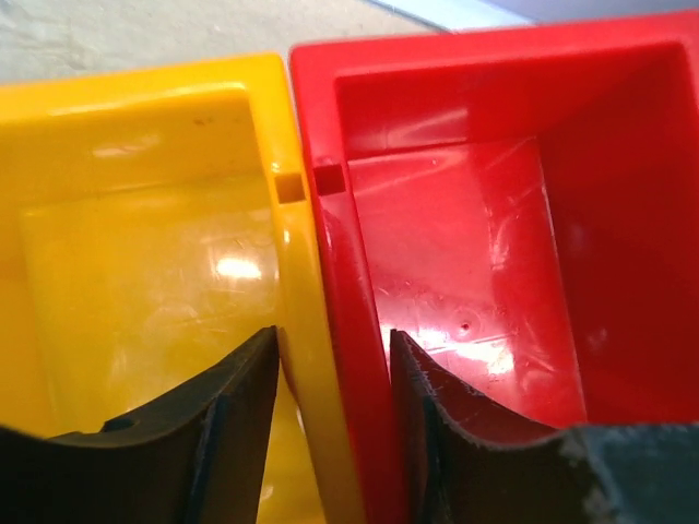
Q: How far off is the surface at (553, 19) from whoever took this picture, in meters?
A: 0.197 m
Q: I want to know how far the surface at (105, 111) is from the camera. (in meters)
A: 0.112 m
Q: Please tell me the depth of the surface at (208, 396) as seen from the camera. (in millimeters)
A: 85 mm
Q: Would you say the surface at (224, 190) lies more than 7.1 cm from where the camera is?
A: yes
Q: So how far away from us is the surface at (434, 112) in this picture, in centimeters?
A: 14.8 cm
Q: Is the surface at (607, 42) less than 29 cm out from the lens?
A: yes
